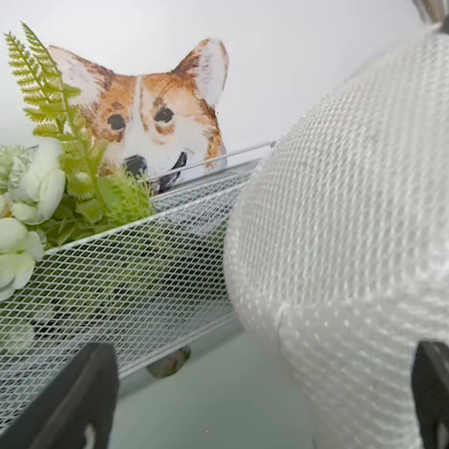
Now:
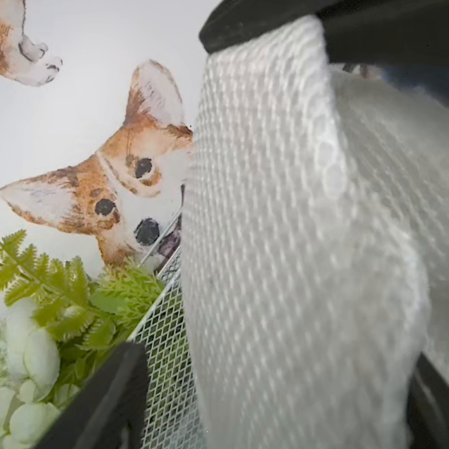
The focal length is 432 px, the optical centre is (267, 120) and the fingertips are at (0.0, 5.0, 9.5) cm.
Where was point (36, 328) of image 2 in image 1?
[58, 168]
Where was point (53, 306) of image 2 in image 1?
[73, 161]
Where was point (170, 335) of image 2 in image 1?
[134, 255]
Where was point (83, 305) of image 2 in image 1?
[92, 180]
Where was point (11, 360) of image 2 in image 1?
[26, 178]
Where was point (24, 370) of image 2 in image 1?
[33, 193]
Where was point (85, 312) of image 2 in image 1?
[90, 185]
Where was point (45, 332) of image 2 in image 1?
[63, 176]
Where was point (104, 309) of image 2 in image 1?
[102, 196]
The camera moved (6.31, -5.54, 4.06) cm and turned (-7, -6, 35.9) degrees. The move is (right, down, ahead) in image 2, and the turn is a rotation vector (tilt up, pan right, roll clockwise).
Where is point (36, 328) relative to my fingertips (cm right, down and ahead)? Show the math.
Same point in image 1: (58, 168)
Lens distortion: small
With the camera's turn undone = (58, 168) rotated by (7, 6, -35.9) degrees = (160, 211)
Parallax in x = 160 − 36 = 124 px
Pixels from centre = 160 − 267 = -107 px
Depth = (focal length × move right − pixels from centre × move ahead) ÷ parallax = (432 × 6.31 − (-107) × 4.06) ÷ 124 = (2725.92 − (-434.42)) ÷ 124 = 3160.34 ÷ 124 = 25.5 cm
Right of the camera ≈ -13.6 cm
Down from the camera ≈ 11.5 cm
From the fingertips = (right, down, depth) − fingertips = (-13.6, 11.5, 25.5) − (0.0, 5.0, 9.5) = (-13.6, 6.5, 16.0) cm
Between the fingers? no
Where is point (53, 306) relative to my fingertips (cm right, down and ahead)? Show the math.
Same point in image 1: (73, 161)
Lens distortion: small
With the camera's turn undone = (73, 161) rotated by (7, 6, -35.9) degrees = (167, 198)
Parallax in x = 167 − 53 = 114 px
Pixels from centre = 167 − 267 = -100 px
Depth = (focal length × move right − pixels from centre × move ahead) ÷ parallax = (432 × 6.31 − (-100) × 4.06) ÷ 114 = (2725.92 − (-406)) ÷ 114 = 3131.92 ÷ 114 = 27.5 cm
Right of the camera ≈ -13.6 cm
Down from the camera ≈ 11.1 cm
From the fingertips = (right, down, depth) − fingertips = (-13.6, 11.1, 27.5) − (0.0, 5.0, 9.5) = (-13.6, 6.1, 18.0) cm
Between the fingers? no
